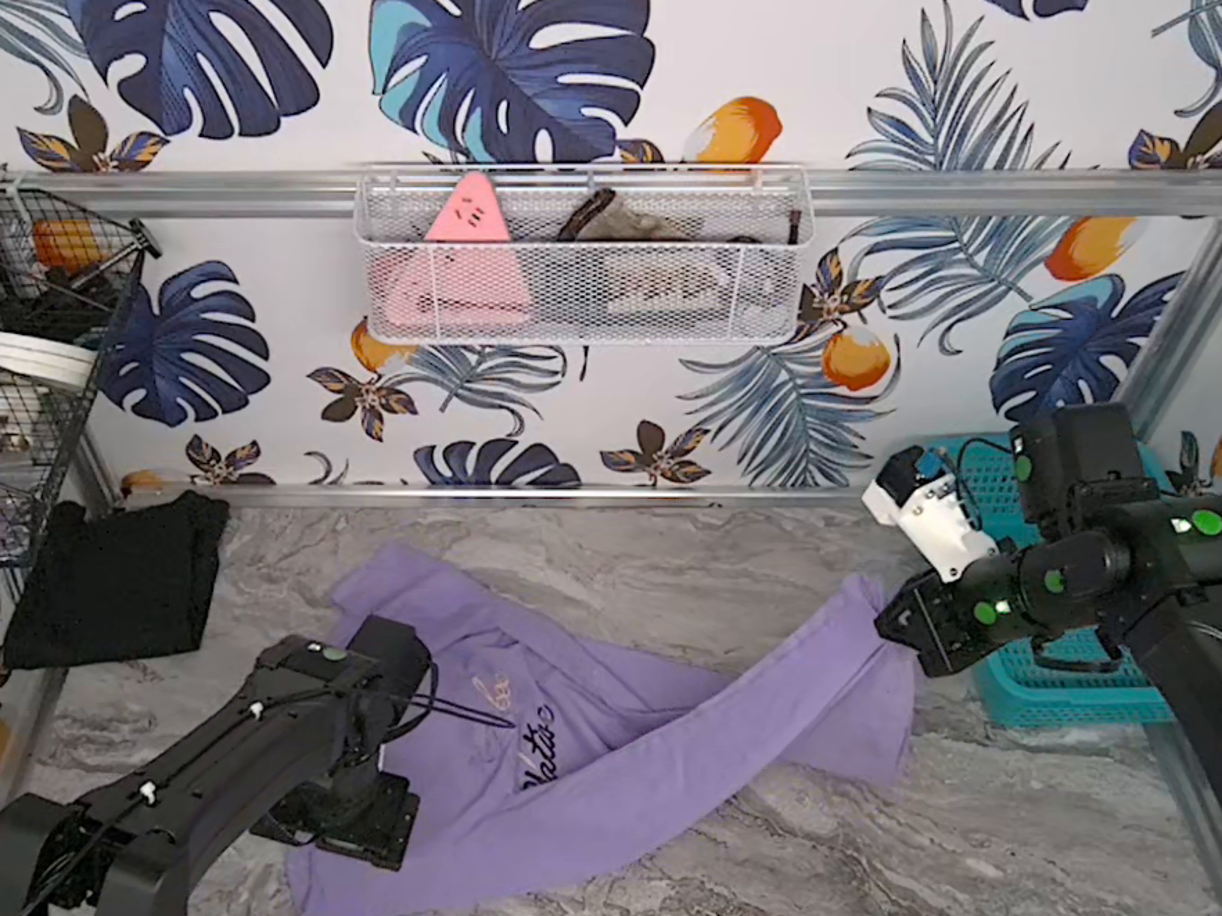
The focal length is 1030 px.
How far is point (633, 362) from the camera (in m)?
1.139
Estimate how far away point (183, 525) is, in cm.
116.8
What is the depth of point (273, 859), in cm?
95.1
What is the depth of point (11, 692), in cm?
107.2
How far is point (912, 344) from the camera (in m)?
1.115
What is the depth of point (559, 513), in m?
1.232
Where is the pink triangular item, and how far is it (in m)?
(467, 275), 0.883 m
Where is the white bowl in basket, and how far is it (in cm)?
(33, 362), 81.3 cm
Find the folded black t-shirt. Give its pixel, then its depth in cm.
(122, 582), 109.6 cm
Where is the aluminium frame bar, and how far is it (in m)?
(607, 193), 0.916 m
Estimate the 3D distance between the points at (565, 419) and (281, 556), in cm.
36.4
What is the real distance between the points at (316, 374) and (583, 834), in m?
0.591
